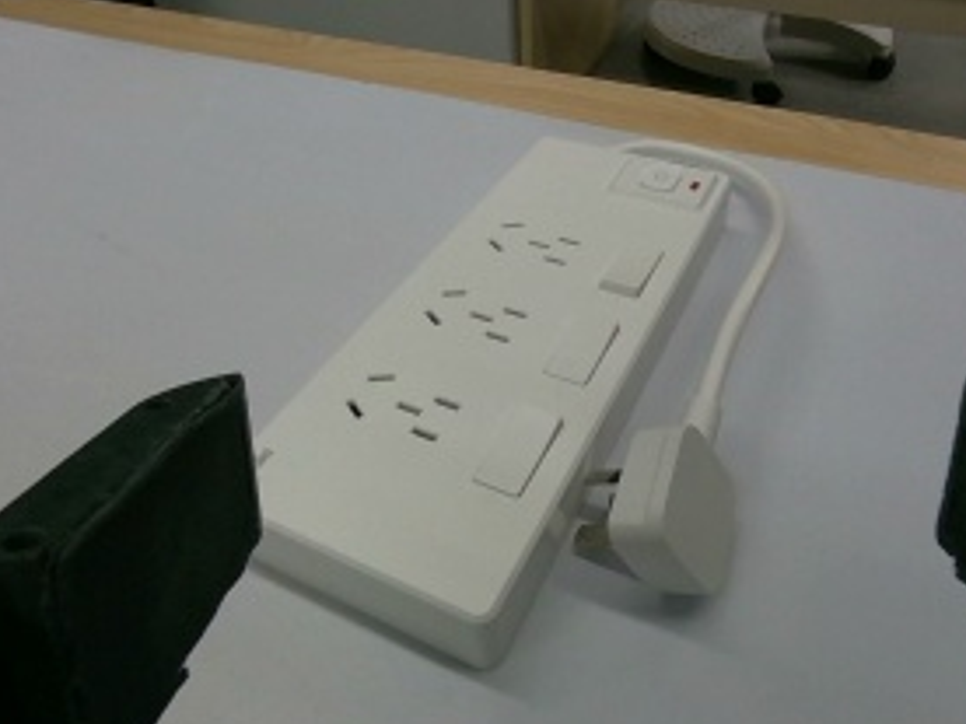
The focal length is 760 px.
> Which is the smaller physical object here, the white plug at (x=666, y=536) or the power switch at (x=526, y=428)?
The power switch
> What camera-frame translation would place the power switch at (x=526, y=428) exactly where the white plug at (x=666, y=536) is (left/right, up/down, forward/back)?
Right 3.3 cm; down 2.3 cm; back 3.3 cm
